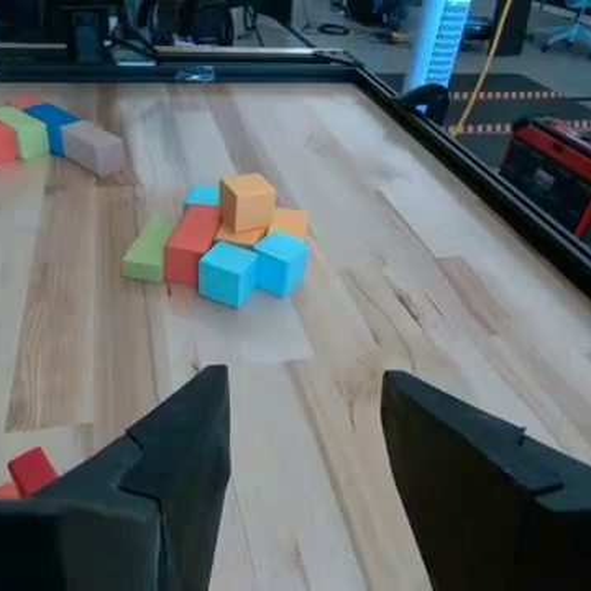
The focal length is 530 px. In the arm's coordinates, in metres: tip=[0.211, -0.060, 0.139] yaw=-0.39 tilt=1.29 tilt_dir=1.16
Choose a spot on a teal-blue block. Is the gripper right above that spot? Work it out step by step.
Teal-blue block: pixel (227, 263)
Going straight down, the gripper lands: below the picture
Offset right in the picture ≈ -0.025 m
Offset up in the picture ≈ 0.215 m
Picture right, in the arm's axes = (cos(yaw), sin(yaw)) = (cos(-0.39), sin(-0.39)) = (0.925, -0.380)
Picture up, in the arm's axes = (-sin(yaw), cos(yaw)) = (0.380, 0.925)
Move = offset right × picture right + offset up × picture up = -0.025 × (0.925, -0.380) + 0.215 × (0.380, 0.925) = (0.059, 0.208) m
Target = tip + move = (0.211, -0.060) + (0.059, 0.208) = (0.270, 0.148) m
Length of the move = √(0.059² + 0.208²) = 0.216 m
Lined up (within 0.02 m)? 0.216 ≥ 0.02, so no
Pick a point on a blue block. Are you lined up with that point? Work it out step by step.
Blue block: pixel (281, 251)
Going straight down, the gripper lands: below the picture
Offset right in the picture ≈ 0.011 m
Offset up in the picture ≈ 0.231 m
Picture right, in the arm's axes = (cos(yaw), sin(yaw)) = (cos(-0.39), sin(-0.39)) = (0.925, -0.380)
Picture up, in the arm's axes = (-sin(yaw), cos(yaw)) = (0.380, 0.925)
Move = offset right × picture right + offset up × picture up = 0.011 × (0.925, -0.380) + 0.231 × (0.380, 0.925) = (0.098, 0.209) m
Target = tip + move = (0.211, -0.060) + (0.098, 0.209) = (0.309, 0.149) m
Length of the move = √(0.098² + 0.209²) = 0.231 m
Lined up (within 0.02 m)? 0.231 ≥ 0.02, so no
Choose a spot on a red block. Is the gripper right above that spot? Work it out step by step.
Red block: pixel (191, 240)
Going straight down, the gripper lands: below the picture
Offset right in the picture ≈ -0.050 m
Offset up in the picture ≈ 0.237 m
Picture right, in the arm's axes = (cos(yaw), sin(yaw)) = (cos(-0.39), sin(-0.39)) = (0.925, -0.380)
Picture up, in the arm's axes = (-sin(yaw), cos(yaw)) = (0.380, 0.925)
Move = offset right × picture right + offset up × picture up = -0.050 × (0.925, -0.380) + 0.237 × (0.380, 0.925) = (0.044, 0.238) m
Target = tip + move = (0.211, -0.060) + (0.044, 0.238) = (0.255, 0.178) m
Length of the move = √(0.044² + 0.238²) = 0.242 m
Lined up (within 0.02 m)? 0.242 ≥ 0.02, so no
